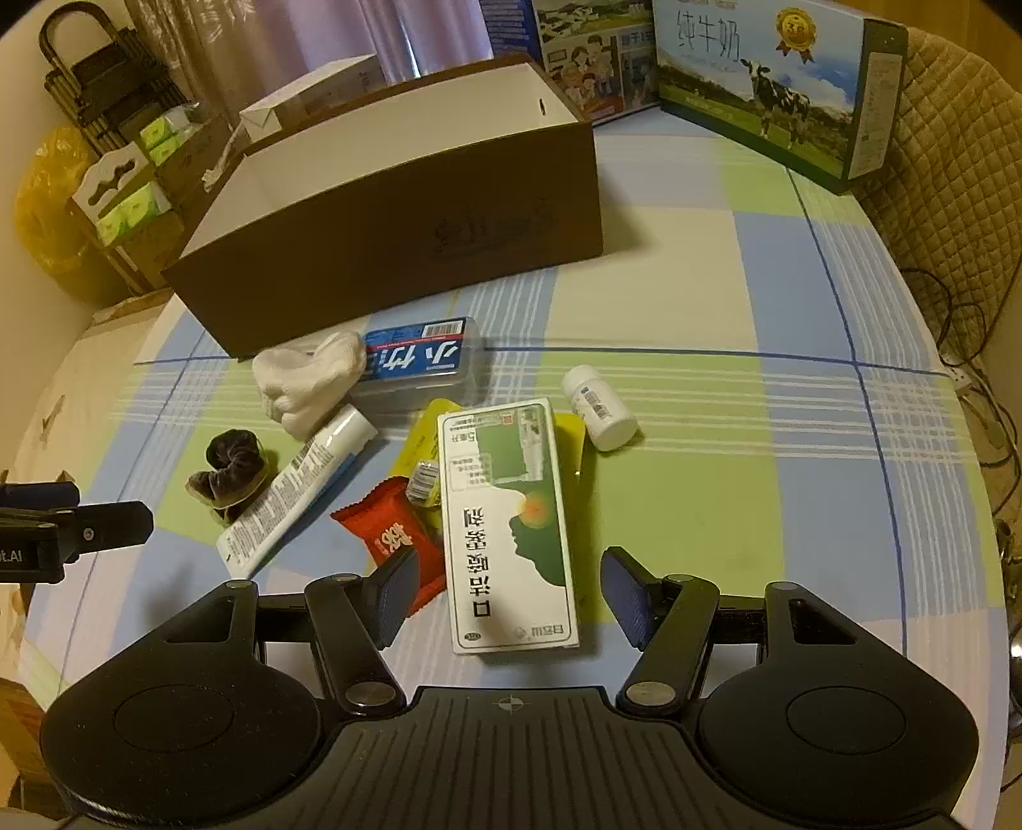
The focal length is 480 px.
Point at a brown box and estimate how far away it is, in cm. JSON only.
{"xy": [455, 177], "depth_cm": 27.8}
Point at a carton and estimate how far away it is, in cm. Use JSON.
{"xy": [800, 82], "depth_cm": 29.5}
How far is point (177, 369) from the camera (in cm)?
40.3
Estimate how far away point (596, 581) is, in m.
0.228
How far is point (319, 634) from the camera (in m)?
0.072
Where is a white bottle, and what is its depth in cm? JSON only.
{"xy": [598, 405], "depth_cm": 25.4}
